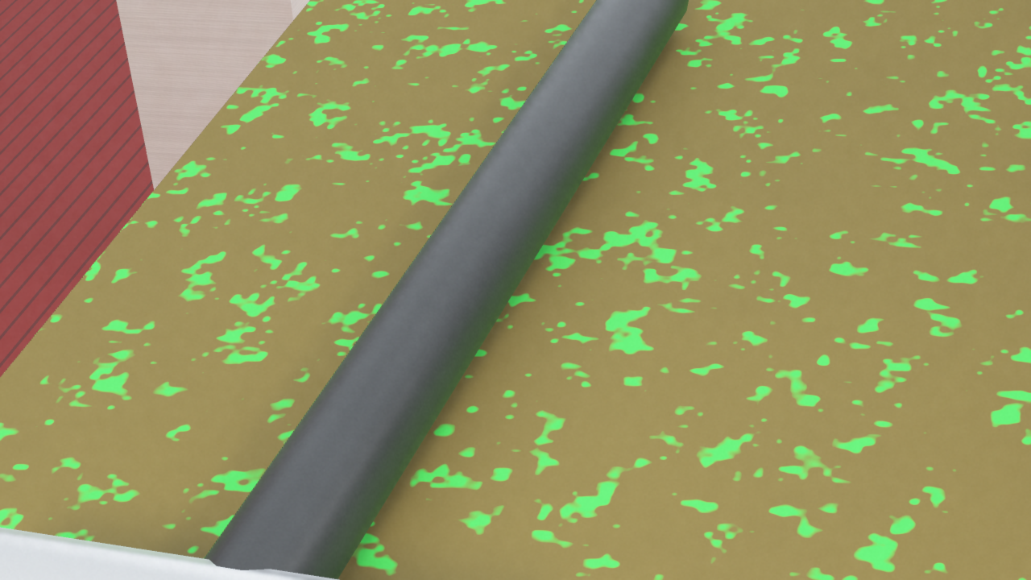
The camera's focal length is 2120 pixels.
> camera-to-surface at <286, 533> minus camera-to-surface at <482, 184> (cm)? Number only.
-11.3
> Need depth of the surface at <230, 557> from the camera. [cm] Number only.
40.9
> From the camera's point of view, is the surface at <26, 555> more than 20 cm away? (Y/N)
Y
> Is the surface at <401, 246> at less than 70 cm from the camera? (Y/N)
Y
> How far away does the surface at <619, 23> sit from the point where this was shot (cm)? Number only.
60.5
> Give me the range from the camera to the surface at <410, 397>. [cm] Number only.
46.1
